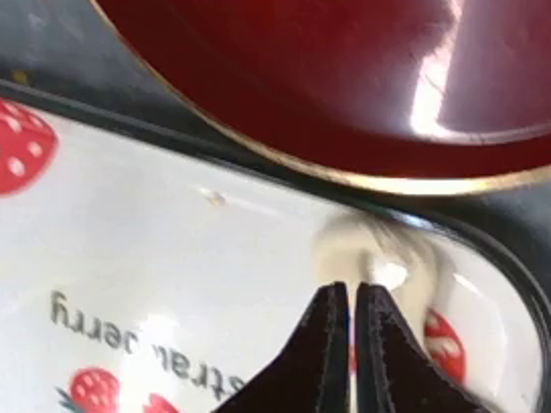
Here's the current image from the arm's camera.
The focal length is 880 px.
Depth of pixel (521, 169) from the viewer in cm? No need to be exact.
Approx. 25 cm.
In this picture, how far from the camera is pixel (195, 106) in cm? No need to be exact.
Approx. 31 cm.
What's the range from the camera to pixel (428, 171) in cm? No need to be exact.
Approx. 27 cm.
